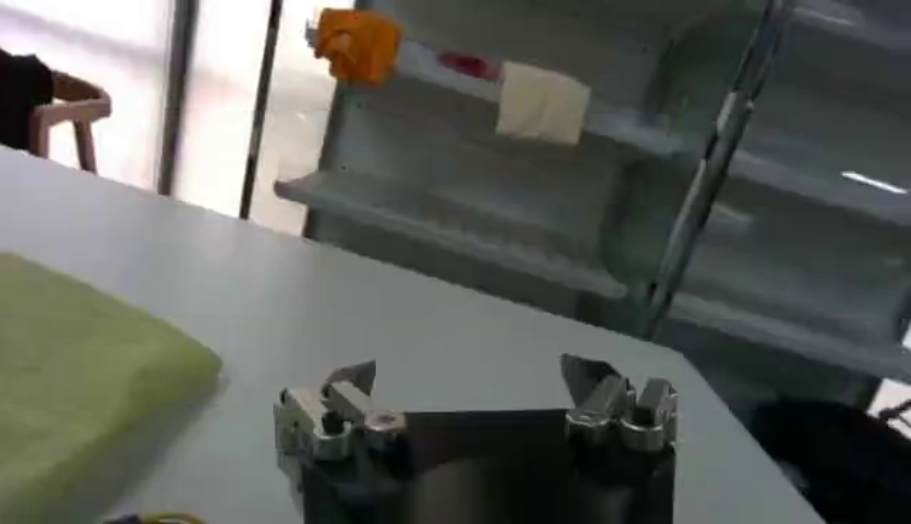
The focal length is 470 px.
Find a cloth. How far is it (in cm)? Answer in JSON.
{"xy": [545, 97], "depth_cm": 106.4}
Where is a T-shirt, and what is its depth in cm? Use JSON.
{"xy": [26, 80], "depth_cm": 153.9}
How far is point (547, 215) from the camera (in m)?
1.501
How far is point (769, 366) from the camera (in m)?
1.517
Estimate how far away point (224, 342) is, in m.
0.352
